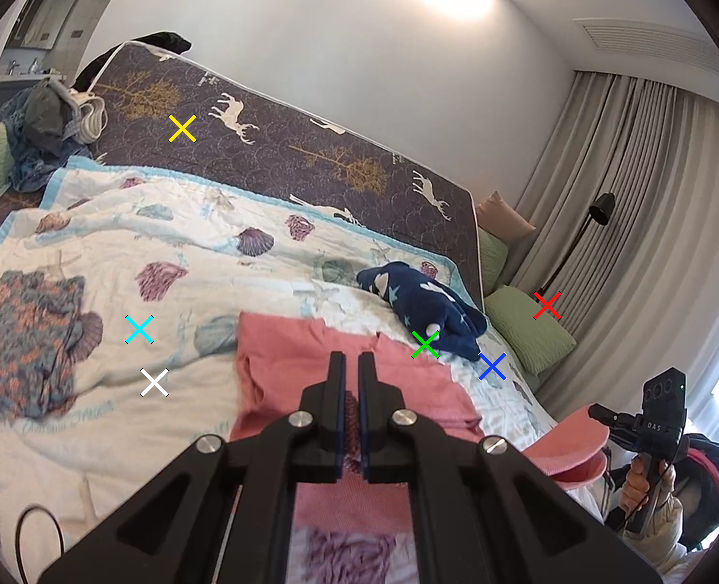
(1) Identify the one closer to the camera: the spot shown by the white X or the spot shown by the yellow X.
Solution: The spot shown by the white X
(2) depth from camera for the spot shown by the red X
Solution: 1402 millimeters
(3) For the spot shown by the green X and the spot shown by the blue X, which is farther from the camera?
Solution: The spot shown by the blue X
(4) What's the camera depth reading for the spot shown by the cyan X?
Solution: 349 millimeters
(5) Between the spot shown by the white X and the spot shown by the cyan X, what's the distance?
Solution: 119 millimeters
